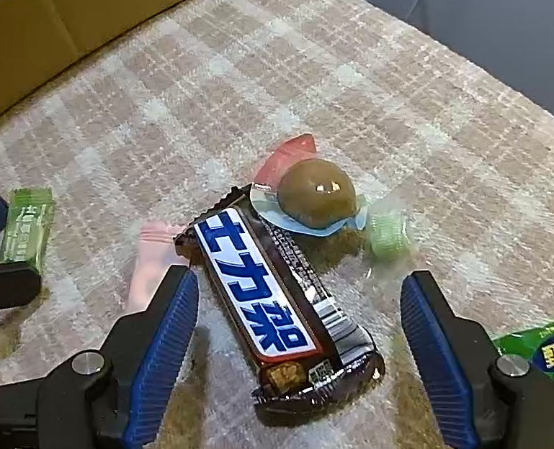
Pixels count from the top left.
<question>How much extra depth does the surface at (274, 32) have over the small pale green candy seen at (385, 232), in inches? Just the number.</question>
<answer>2.5</answer>
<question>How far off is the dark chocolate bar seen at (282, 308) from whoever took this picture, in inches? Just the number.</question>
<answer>5.1</answer>
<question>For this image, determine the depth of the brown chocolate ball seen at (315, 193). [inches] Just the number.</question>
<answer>5.6</answer>
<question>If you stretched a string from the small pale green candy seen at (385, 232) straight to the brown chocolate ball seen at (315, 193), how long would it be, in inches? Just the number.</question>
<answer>1.1</answer>
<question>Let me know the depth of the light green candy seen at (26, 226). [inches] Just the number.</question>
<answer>6.5</answer>
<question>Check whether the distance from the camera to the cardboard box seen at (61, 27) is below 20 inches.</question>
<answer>yes</answer>
